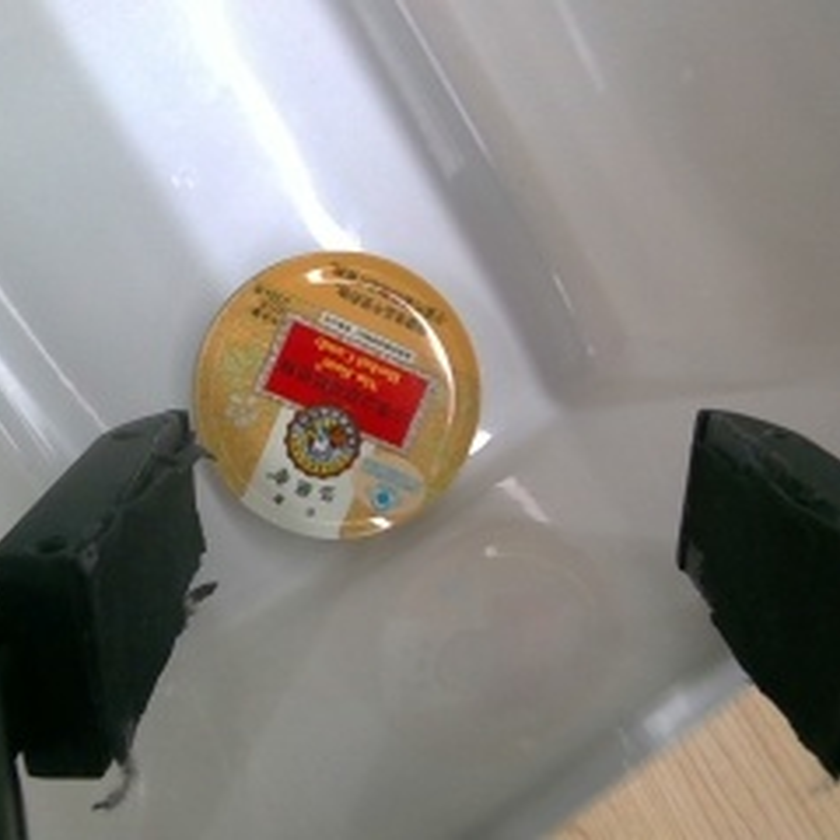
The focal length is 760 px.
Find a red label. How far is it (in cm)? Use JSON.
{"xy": [341, 397], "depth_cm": 18.1}
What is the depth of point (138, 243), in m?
0.195
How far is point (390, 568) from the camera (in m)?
0.193
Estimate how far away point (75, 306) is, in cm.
19.3
